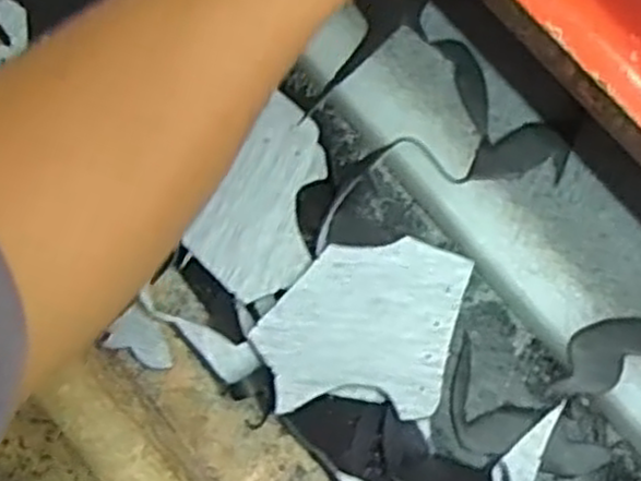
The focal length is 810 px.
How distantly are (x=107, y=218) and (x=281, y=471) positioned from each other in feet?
0.753

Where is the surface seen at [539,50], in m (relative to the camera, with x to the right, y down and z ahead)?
(0.109, -0.095, 0.417)

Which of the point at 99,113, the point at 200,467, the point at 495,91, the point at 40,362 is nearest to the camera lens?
the point at 99,113

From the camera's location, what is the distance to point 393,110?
0.471 metres

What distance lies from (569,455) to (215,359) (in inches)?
7.82

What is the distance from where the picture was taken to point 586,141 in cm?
45.6

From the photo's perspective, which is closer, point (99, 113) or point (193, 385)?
point (99, 113)

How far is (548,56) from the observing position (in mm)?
415

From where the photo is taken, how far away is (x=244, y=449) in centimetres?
43.1

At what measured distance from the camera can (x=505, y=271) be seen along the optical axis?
450 millimetres

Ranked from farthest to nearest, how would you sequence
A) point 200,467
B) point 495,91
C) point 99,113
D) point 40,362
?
point 495,91 → point 200,467 → point 40,362 → point 99,113

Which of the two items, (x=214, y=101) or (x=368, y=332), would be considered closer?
(x=214, y=101)

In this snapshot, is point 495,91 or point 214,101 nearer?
point 214,101

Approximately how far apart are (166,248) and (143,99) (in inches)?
2.57

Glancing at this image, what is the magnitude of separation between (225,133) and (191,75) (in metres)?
0.032

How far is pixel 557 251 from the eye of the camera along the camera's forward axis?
0.448m

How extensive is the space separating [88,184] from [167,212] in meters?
0.035

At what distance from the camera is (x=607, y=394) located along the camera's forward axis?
16.78 inches

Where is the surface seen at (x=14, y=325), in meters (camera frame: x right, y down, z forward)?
(-0.093, 0.026, 0.239)

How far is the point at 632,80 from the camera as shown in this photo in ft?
1.303

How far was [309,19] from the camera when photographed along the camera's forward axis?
26.4cm

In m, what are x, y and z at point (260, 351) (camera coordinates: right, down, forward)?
(-0.032, 0.059, 0.425)

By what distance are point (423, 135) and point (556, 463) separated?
0.633 ft
